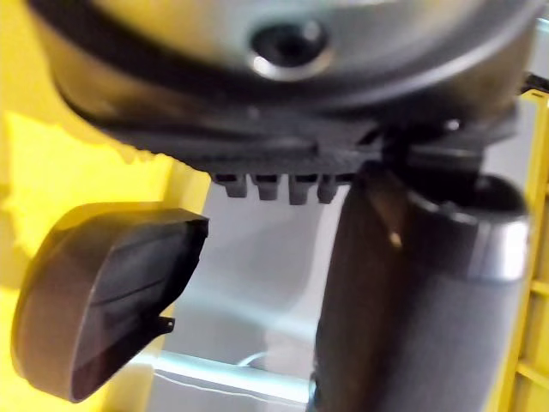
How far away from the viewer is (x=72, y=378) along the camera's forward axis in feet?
0.50

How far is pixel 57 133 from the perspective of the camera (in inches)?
5.81

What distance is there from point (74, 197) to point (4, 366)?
104 mm

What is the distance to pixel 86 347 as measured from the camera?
0.18 m

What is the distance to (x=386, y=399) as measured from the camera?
4.6cm

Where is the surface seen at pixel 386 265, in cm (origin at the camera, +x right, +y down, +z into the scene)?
(1.7, 0.8, 4.4)

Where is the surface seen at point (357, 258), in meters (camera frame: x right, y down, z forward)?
(0.015, 0.008, 0.053)

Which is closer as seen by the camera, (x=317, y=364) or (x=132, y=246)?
(x=317, y=364)

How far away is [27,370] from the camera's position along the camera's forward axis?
14.9cm

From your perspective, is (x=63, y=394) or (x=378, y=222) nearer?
(x=378, y=222)

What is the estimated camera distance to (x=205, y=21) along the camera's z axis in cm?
4.0

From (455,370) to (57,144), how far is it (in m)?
0.20

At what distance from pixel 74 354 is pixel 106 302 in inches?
2.19

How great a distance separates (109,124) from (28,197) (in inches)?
5.18

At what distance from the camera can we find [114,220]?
0.586 ft

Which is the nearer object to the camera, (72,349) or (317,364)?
(317,364)

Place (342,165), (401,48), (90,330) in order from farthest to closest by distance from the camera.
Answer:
1. (90,330)
2. (342,165)
3. (401,48)

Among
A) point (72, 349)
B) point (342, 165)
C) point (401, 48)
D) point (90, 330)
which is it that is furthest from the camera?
point (90, 330)

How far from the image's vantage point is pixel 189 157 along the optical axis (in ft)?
0.23

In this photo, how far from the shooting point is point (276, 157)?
67 millimetres

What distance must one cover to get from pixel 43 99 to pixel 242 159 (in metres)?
0.14

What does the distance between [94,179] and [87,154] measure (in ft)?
0.07

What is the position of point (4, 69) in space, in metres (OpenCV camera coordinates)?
(-0.125, -0.066, 0.109)
